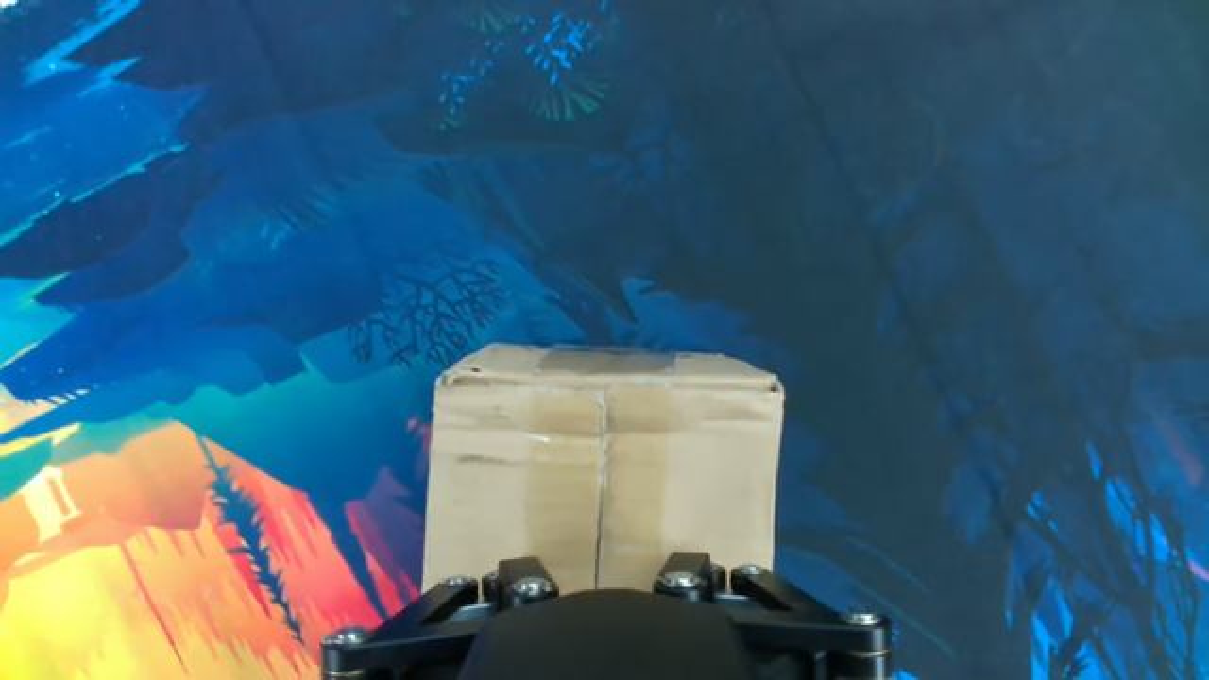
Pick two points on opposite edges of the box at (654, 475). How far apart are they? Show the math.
Physical size ≈ 9.4 cm
Edges: (432, 465), (775, 481)
Size in the image = sqrt((775 - 432)^2 + (481 - 465)^2) = 343 px
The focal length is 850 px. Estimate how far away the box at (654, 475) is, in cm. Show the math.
Distance from the camera = focal length * physical size / size in the image = 850 * 9.4 / 343 = 23.3 cm
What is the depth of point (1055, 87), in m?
0.400
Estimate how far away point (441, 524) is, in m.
0.236
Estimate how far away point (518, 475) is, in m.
0.233
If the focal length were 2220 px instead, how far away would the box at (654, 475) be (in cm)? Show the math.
Distance from the camera = focal length * physical size / size in the image = 2220 * 9.4 / 343 = 60.8 cm
